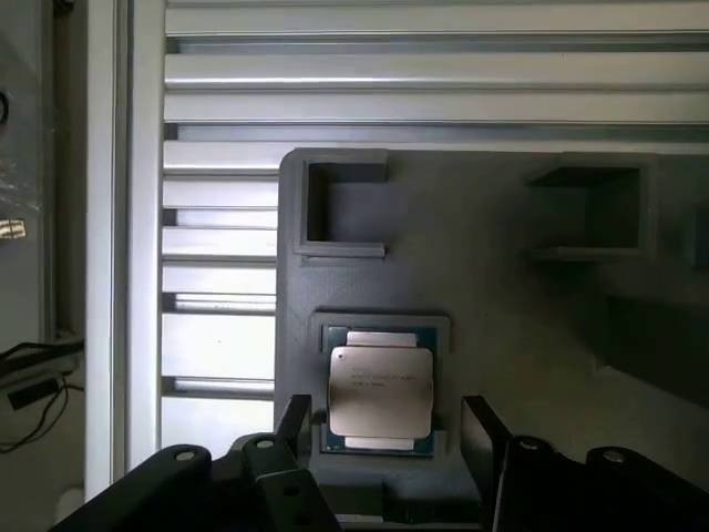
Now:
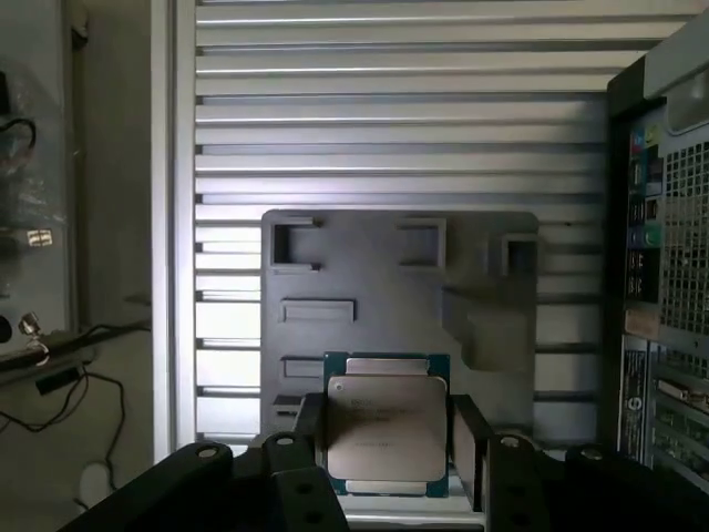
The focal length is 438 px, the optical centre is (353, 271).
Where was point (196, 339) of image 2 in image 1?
[163, 378]
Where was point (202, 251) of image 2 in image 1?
[174, 223]
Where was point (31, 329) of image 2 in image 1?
out of view
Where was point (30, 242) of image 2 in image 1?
[0, 234]
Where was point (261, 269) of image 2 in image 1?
[280, 256]
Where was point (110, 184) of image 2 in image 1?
hidden
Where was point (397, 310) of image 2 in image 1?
[524, 334]
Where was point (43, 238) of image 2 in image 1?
[15, 230]
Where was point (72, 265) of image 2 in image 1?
[49, 261]
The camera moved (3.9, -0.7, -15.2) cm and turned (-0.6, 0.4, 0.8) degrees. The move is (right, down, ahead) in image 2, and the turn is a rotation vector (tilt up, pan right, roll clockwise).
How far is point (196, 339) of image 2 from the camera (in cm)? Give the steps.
Match in image 1: (163, 378)
Lens distortion: small
Without the rotation = (163, 378) rotated by (0.6, -0.4, -0.8) degrees = (161, 376)
Parallax in y = 376 − 339 = 37 px
Pixels from centre = 376 − 271 = 105 px
Depth = (focal length × move down − pixels from centre × move ahead) ÷ parallax = (438 × (-0.7) − 105 × (-15.2)) ÷ 37 = (-306.6 − (-1596)) ÷ 37 = 1289.4 ÷ 37 = 34.8 cm
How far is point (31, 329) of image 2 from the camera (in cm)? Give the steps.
Match in image 1: out of view, so can't triangulate
Depth by eye ≈ 44.2 cm
